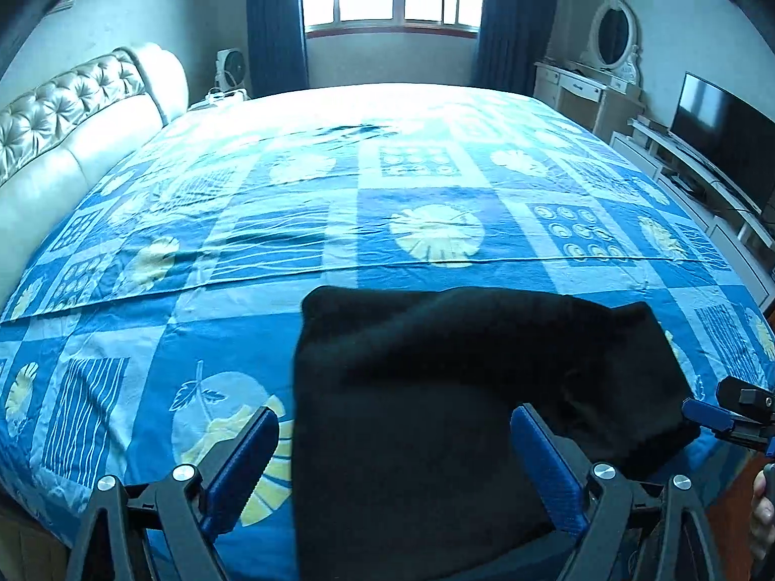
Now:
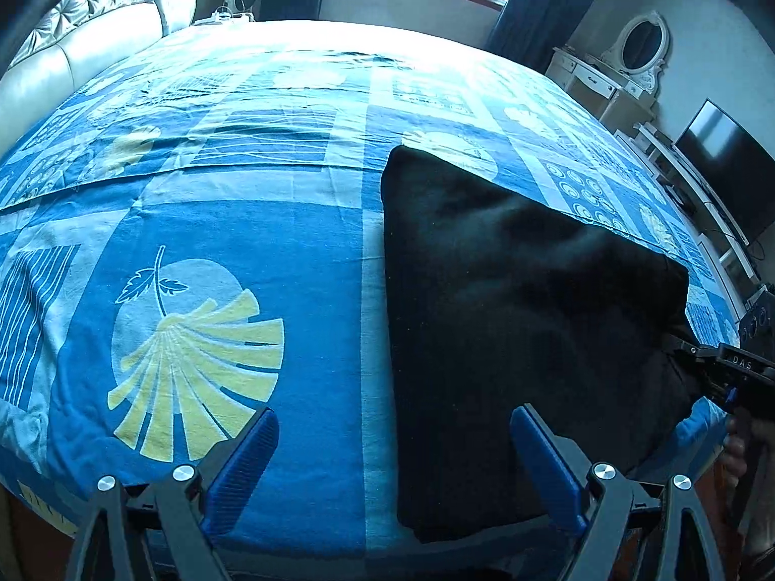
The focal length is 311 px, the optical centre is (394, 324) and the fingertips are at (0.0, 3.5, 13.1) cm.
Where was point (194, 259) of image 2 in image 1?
[227, 371]
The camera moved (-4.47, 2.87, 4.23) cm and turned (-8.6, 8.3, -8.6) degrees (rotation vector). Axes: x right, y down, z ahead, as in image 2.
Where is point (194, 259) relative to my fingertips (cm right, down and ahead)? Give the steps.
Match in image 1: (227, 371)
Lens distortion: too large to triangulate
Depth ≈ 18.6 cm
Right of the camera ≈ -14.4 cm
Down from the camera ≈ -4.7 cm
From the fingertips = (right, down, depth) - fingertips = (-14.4, -4.7, 18.6) - (0.0, 3.5, 13.1) = (-14.4, -8.2, 5.5) cm
Is that point where the fingertips would close? no
